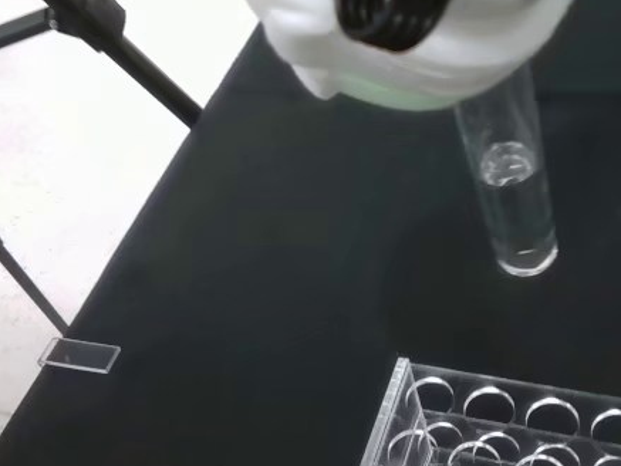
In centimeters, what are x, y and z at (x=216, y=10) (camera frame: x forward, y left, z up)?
(231.7, 24.6, 58.5)

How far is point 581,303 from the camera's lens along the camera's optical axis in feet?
1.592

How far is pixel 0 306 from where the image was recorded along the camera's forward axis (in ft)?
6.096

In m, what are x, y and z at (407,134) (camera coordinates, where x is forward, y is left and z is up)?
(0.622, -0.069, 0.071)

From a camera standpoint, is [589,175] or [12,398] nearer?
[589,175]

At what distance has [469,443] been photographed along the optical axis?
16.39 inches

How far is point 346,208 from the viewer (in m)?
0.583

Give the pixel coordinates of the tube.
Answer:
[516, 196]

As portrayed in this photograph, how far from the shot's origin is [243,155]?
2.120 feet

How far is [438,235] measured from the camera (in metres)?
0.547

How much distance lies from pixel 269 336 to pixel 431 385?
0.134 meters

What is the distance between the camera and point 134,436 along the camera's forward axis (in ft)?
1.603

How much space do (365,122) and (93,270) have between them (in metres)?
1.260

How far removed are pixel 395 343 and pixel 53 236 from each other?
1529 mm

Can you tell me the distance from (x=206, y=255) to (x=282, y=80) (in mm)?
192

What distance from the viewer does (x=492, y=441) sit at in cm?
41.5

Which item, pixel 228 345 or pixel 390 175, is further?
pixel 390 175

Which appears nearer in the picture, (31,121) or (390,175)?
(390,175)
